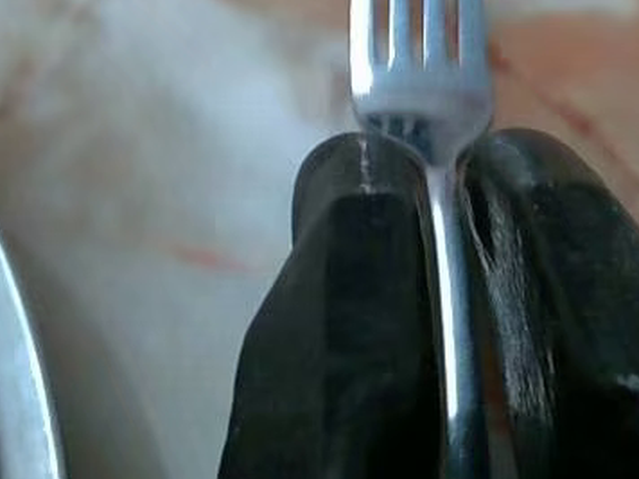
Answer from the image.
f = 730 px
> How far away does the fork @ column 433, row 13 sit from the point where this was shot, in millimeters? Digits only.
132
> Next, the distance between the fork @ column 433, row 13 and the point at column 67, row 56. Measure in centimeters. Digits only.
6.7
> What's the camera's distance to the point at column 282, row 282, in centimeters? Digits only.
8.3
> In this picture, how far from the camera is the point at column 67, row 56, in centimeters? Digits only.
12.6
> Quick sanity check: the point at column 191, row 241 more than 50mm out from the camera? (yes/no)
yes
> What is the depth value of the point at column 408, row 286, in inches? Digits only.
2.7
